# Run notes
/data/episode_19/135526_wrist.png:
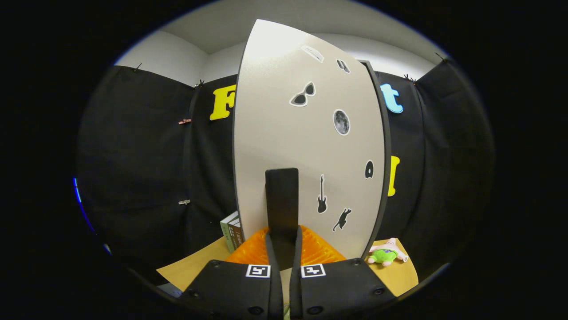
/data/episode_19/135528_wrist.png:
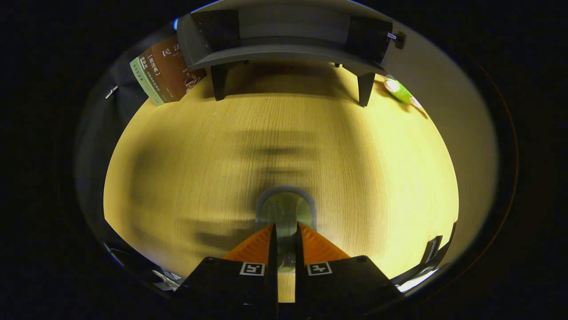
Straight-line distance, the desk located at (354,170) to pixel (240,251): 0.18 m.
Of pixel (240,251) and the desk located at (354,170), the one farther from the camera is the desk located at (354,170).
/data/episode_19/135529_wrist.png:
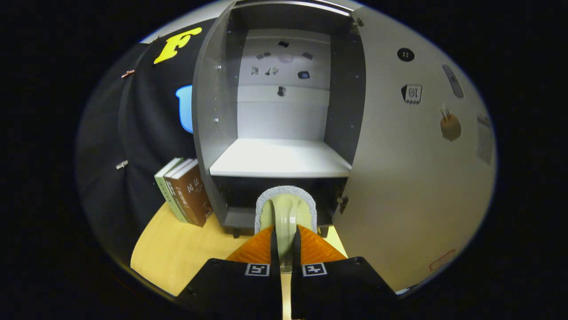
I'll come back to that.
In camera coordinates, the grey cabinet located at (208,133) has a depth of 0.28 m.
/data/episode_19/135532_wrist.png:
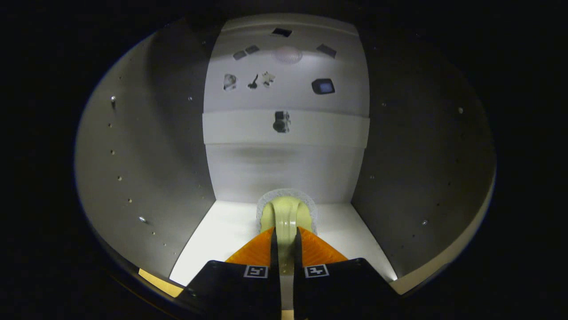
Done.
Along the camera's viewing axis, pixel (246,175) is 0.29 m out.
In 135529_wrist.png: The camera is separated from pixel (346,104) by 0.36 m.
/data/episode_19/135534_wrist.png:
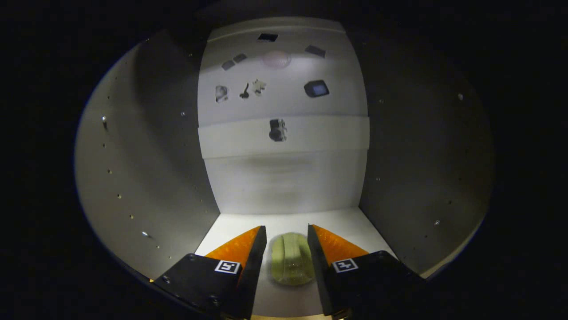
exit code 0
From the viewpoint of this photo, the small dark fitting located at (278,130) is 0.25 m away.
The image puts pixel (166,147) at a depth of 0.16 m.
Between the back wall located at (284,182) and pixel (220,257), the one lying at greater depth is the back wall located at (284,182).
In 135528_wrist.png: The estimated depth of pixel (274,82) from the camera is 0.28 m.
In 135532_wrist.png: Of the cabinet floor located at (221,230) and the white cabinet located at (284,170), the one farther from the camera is the white cabinet.
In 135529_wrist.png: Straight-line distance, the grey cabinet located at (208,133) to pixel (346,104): 0.37 m.
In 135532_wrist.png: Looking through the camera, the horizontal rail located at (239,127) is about 0.26 m away.
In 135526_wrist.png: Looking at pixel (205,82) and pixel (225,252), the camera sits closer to pixel (225,252).
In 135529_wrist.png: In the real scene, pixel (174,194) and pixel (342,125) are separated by 0.60 m, point to point.
